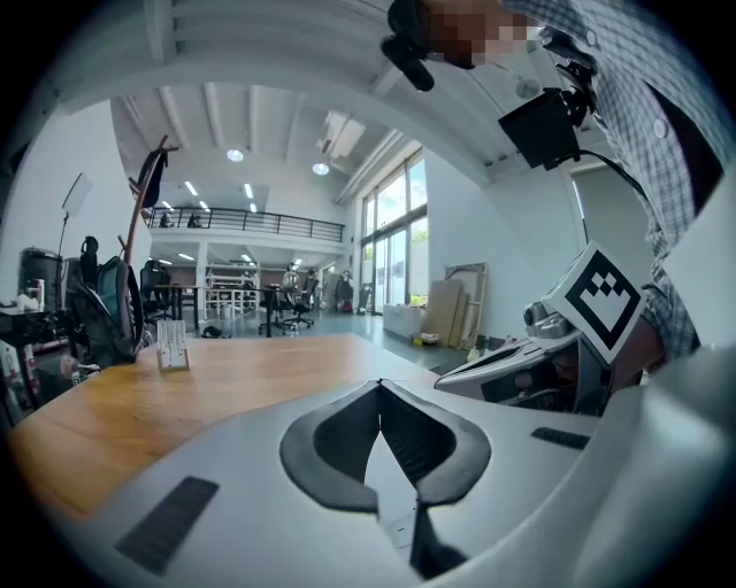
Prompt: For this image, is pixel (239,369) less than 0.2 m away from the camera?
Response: no

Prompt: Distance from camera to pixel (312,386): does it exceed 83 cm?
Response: no

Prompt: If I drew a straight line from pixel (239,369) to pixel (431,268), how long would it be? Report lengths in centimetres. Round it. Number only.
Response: 303

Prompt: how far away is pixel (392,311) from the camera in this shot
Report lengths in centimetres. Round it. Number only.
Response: 317

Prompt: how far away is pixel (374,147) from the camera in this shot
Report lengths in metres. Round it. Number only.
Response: 3.92

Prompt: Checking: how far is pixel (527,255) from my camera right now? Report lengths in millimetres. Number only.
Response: 1750

